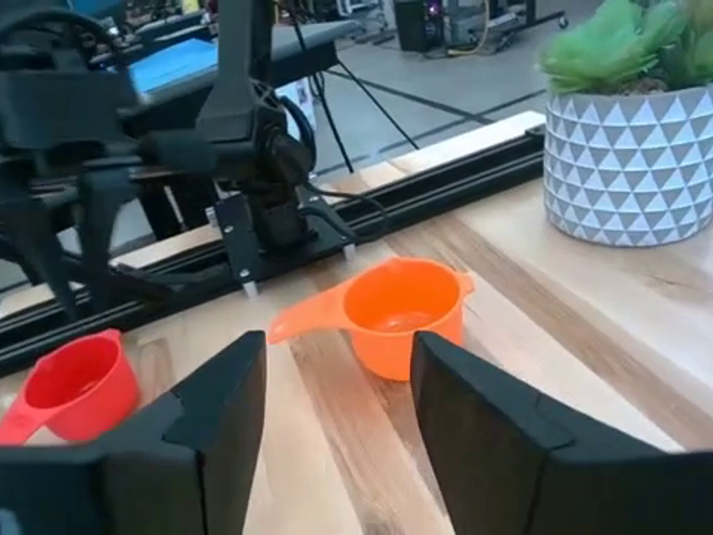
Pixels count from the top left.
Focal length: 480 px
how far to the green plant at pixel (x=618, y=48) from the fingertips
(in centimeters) 37.1 cm
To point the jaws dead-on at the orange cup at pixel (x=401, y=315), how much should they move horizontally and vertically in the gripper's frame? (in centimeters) 7.0 cm to the right, then 10.9 cm down
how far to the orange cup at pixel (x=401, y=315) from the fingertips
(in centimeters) 27.9 cm
